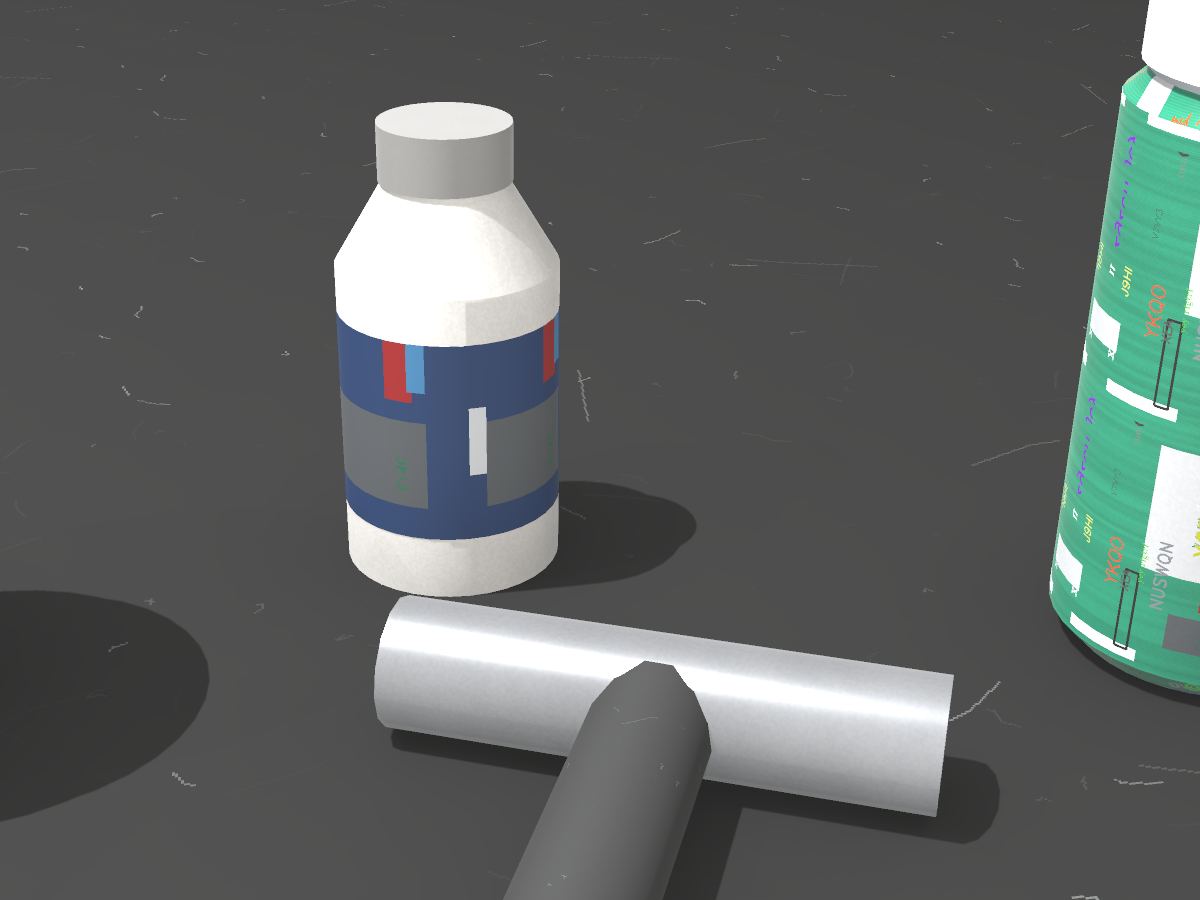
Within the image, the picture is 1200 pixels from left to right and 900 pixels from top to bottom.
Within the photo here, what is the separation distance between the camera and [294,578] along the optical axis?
0.41m

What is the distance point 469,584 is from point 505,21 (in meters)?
0.59

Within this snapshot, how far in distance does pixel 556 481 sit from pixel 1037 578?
11.6 cm

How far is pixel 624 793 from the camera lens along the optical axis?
0.30 metres

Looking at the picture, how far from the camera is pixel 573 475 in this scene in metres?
0.47

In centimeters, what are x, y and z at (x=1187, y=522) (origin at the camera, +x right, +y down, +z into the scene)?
(11.8, 1.5, 35.6)

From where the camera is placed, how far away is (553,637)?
1.129ft

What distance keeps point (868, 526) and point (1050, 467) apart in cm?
6.4

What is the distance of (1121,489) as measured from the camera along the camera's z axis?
1.196 feet

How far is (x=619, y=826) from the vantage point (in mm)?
295

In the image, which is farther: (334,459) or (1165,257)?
(334,459)

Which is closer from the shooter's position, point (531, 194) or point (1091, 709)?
point (1091, 709)

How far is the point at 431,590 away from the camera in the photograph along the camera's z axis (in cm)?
40.8

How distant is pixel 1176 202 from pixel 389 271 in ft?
0.53

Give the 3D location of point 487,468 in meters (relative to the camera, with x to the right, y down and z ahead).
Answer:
(-0.025, 0.004, 0.396)

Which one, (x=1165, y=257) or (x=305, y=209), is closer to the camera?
(x=1165, y=257)

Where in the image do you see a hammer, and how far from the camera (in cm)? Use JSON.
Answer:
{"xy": [654, 729], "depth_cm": 32.0}

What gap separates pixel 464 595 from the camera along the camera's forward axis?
0.41 metres
